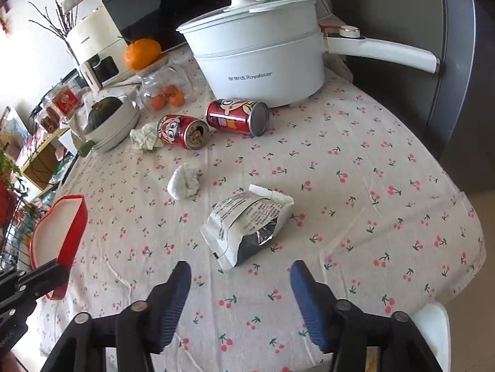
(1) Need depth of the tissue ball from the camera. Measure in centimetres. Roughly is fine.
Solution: 26 cm
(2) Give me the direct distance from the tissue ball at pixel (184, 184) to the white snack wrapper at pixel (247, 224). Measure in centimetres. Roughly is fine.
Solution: 11 cm
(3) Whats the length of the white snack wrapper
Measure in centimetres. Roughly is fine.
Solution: 10 cm
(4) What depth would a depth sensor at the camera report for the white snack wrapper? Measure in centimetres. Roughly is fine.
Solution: 20 cm
